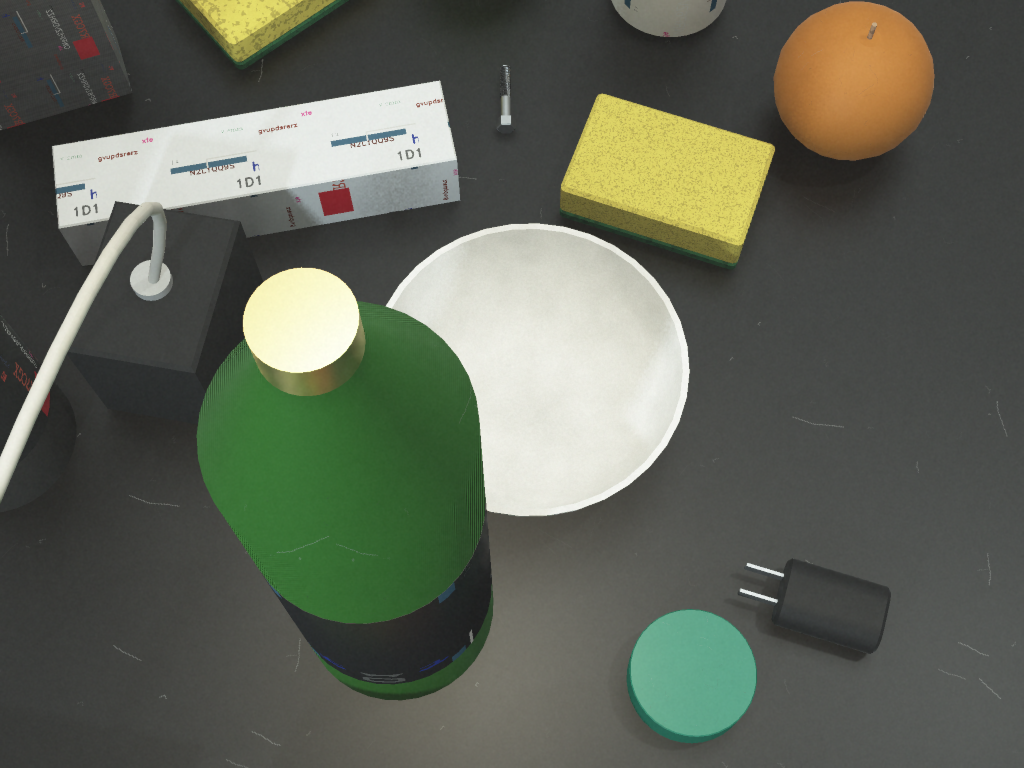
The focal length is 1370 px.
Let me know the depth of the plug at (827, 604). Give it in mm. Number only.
619

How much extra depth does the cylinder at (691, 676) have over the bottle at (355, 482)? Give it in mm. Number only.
217

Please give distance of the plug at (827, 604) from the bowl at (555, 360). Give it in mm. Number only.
177

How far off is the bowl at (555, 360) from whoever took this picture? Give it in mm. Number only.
685

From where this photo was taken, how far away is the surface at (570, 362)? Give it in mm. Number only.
685

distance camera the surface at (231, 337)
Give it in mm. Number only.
657

